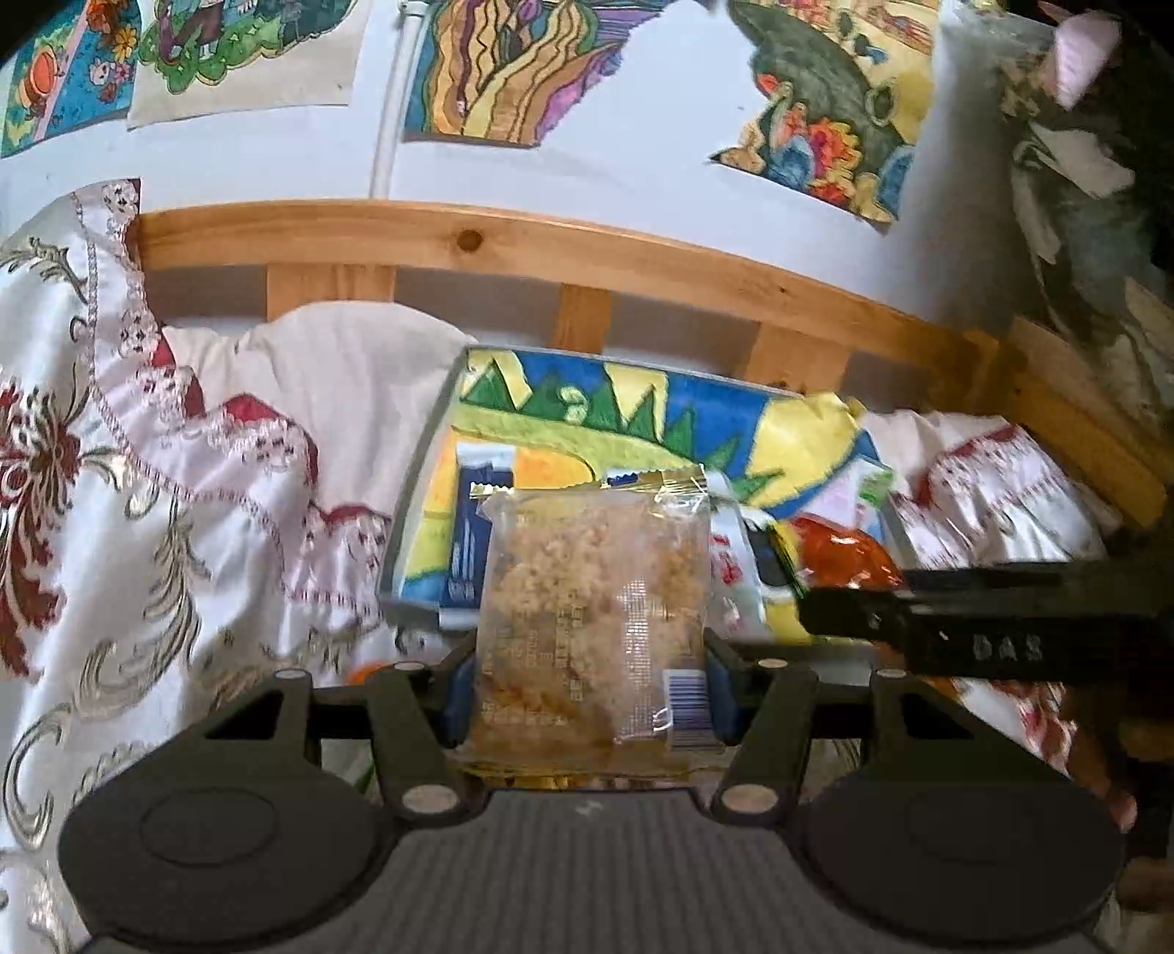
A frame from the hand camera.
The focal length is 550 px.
Width-wise, the nut packet at [596, 574] comes in at 2.3 inches.
Measured from the camera, the patterned cloth at [193, 541] is 9.1 inches away.
From the nut packet at [596, 574] to the patterned cloth at [193, 541] it is 8.9 inches.
